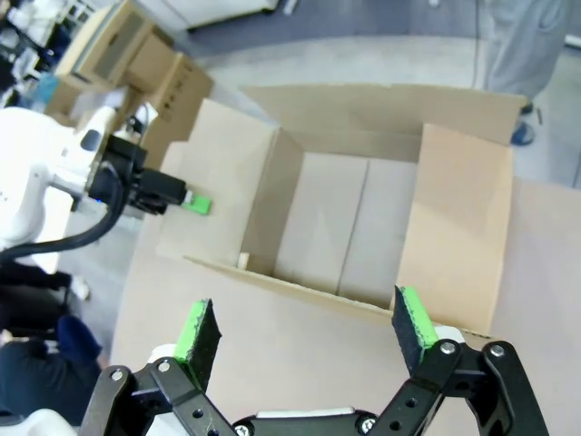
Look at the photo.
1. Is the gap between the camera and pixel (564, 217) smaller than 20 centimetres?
no
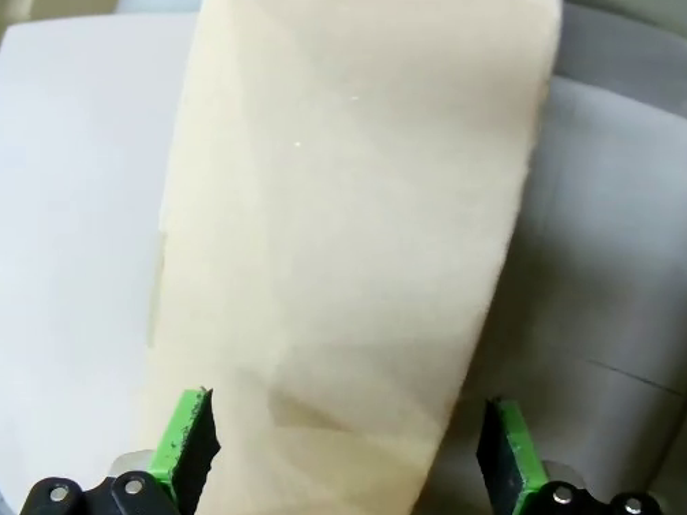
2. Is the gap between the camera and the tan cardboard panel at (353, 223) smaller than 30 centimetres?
yes
